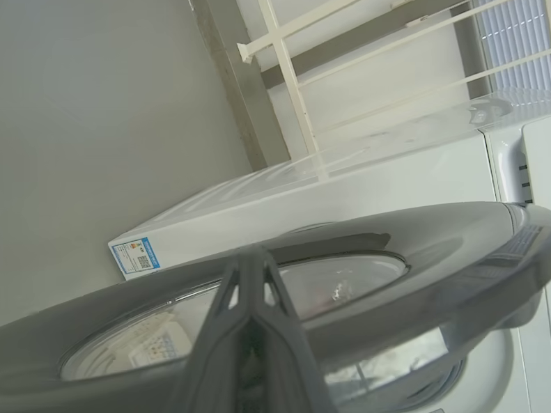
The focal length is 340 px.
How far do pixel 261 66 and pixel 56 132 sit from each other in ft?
2.45

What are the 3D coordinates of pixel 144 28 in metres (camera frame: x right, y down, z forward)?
(-0.348, -0.473, 0.875)

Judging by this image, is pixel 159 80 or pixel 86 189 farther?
pixel 159 80

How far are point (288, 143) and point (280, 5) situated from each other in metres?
0.44

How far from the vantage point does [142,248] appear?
0.62 metres

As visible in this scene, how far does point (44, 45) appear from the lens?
2.016ft

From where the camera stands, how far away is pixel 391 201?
0.42m

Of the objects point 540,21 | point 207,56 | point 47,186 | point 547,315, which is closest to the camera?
point 547,315

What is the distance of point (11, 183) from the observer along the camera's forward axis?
524 mm

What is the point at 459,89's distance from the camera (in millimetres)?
999

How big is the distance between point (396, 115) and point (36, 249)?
1.01 m

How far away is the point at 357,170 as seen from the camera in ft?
1.42

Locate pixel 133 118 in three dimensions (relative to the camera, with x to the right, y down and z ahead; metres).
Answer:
(-0.335, -0.207, 0.783)

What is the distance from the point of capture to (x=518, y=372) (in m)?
0.47

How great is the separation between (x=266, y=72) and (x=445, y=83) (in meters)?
0.56

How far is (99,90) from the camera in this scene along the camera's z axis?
2.338 feet

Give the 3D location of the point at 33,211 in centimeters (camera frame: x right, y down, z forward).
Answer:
(-40.7, 0.9, 54.6)

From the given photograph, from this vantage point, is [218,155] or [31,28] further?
[218,155]

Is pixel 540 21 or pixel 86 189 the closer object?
pixel 86 189

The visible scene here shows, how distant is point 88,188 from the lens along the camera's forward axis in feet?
2.12

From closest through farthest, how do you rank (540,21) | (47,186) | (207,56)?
(47,186), (540,21), (207,56)

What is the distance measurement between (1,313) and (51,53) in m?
0.48

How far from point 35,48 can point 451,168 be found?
28.54 inches
